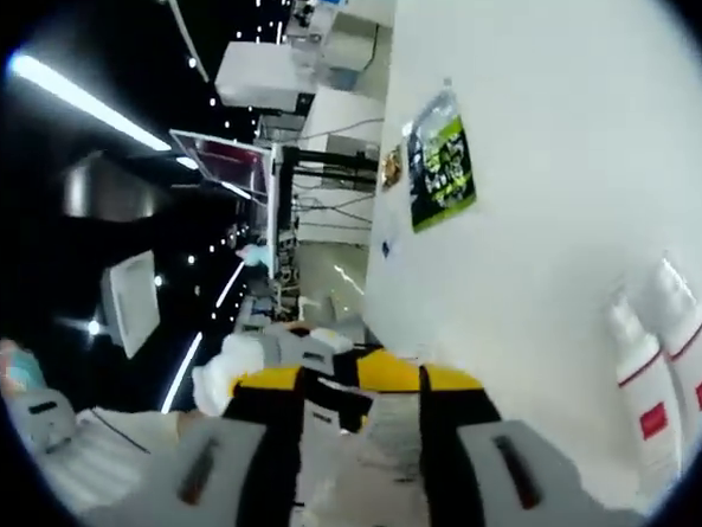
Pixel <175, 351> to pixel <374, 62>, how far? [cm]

Roughly 580.7 cm.

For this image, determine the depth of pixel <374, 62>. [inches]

Roughly 101.0 in.

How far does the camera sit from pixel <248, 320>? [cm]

Roughly 520.2 cm.

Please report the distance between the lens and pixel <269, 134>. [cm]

Roughly 500.8 cm.

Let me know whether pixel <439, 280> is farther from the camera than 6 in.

Yes.

